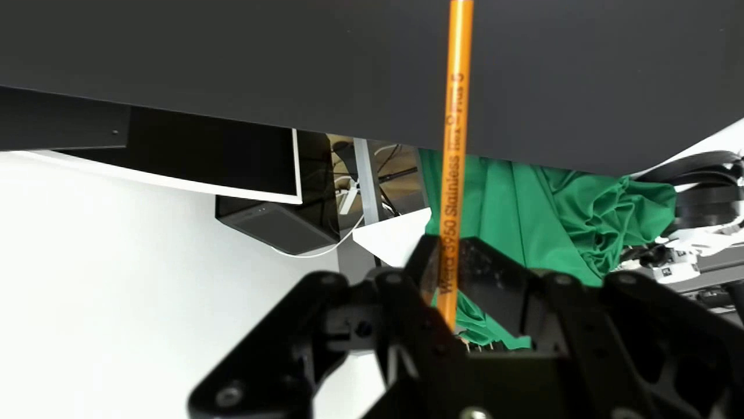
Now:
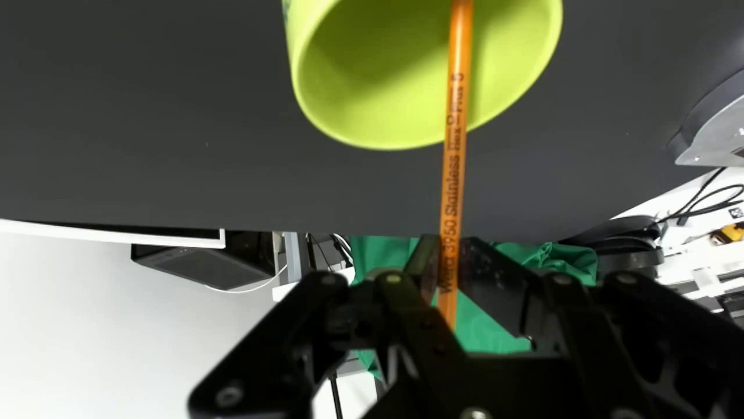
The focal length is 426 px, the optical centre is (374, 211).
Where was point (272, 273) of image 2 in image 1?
[337, 238]
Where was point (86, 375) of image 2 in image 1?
[178, 321]
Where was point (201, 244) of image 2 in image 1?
[279, 199]
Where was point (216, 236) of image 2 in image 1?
[293, 192]
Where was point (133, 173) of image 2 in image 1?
[284, 61]
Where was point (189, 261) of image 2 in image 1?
[265, 222]
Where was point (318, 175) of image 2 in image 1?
[429, 71]
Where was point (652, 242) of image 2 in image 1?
[735, 178]
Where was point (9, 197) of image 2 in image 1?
[187, 84]
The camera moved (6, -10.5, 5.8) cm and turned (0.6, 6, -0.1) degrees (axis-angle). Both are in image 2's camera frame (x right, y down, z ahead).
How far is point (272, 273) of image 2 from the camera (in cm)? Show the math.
Same point in image 1: (337, 238)
Lens distortion: small
Corrected for the turn = (337, 238) rotated by (-0.6, -6, 0.1) degrees = (291, 243)
Parallax in y = 243 - 273 = -30 px
Pixels from centre = 243 - 211 = 32 px
Depth = (focal length * move down - pixels from centre * move ahead) / parallax = (426 * (-10.5) - 32 * 5.8) / (-30) = (-4473 - 185.6) / (-30) = -4658.6 / (-30) = 155.3 cm
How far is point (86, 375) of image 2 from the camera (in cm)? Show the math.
Same point in image 1: (178, 321)
Lens distortion: small
Corrected for the turn = (178, 321) rotated by (-0.6, -6, 0.1) degrees = (120, 332)
Parallax in y = 332 - 375 = -43 px
Pixels from centre = 332 - 211 = 121 px
Depth = (focal length * move down - pixels from centre * move ahead) / parallax = (426 * (-10.5) - 121 * 5.8) / (-43) = (-4473 - 701.8) / (-43) = -5174.8 / (-43) = 120.3 cm
